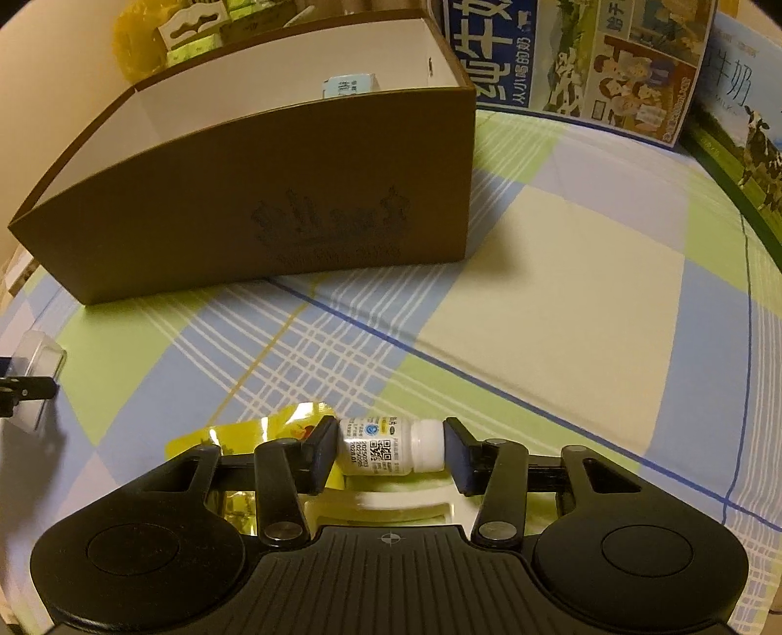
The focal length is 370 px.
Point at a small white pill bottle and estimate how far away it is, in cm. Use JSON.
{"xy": [376, 446], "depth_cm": 12.9}
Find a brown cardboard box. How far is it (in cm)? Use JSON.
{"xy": [221, 170], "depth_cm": 15.5}
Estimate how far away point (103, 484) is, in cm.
17.2
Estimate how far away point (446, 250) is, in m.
0.218
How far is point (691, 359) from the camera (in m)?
0.177
